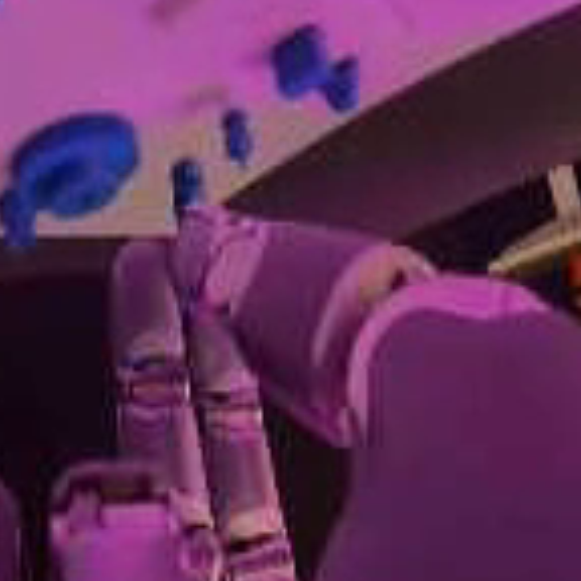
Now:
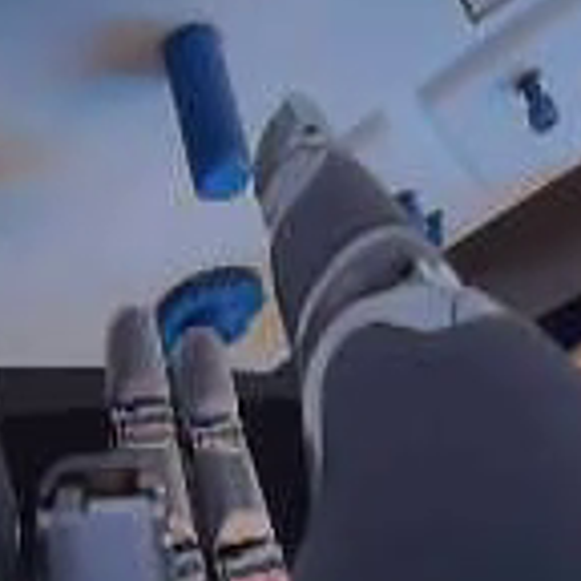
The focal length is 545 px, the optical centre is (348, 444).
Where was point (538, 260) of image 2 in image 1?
[479, 132]
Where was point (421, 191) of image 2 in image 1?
[325, 28]
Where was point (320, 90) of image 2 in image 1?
out of view
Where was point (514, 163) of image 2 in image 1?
[448, 4]
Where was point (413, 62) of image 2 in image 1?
out of view
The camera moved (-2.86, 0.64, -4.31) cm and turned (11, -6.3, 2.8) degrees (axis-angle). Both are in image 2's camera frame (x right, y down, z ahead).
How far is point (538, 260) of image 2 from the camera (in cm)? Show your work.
In image 1: (479, 132)
Lens distortion: too large to triangulate
Depth ≈ 47.1 cm
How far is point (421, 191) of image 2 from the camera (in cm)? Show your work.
In image 1: (325, 28)
Lens distortion: too large to triangulate
Depth ≈ 26.7 cm
